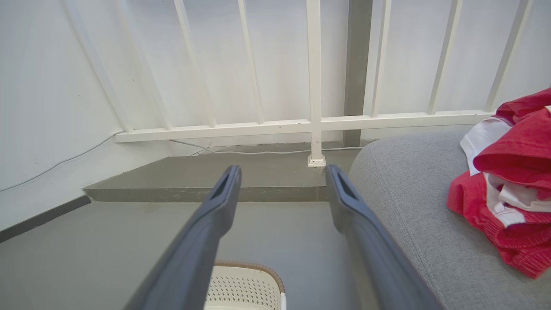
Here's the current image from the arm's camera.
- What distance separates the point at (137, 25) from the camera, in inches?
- I'd say 31.4 in.
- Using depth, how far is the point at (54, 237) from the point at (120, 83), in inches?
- Around 25.5 in, point to point.
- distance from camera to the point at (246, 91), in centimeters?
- That's 97.6 cm.
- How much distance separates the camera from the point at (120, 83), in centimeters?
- Somewhere near 82.3 cm.
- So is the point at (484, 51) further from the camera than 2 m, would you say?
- Nope
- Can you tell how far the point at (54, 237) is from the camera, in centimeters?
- It's 76.5 cm away.
